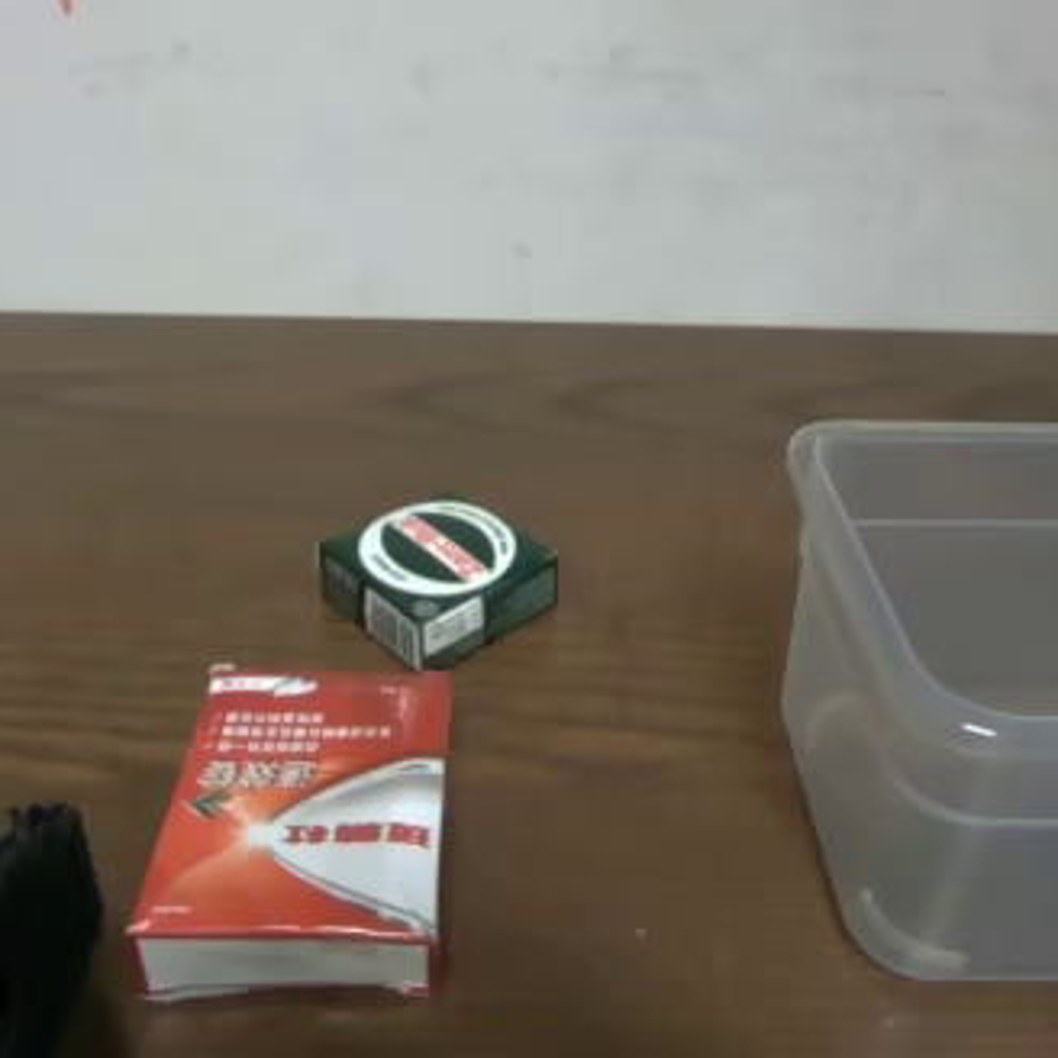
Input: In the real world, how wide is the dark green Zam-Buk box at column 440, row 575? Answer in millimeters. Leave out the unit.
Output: 66
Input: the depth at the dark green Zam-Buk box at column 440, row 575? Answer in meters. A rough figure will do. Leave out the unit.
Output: 0.36
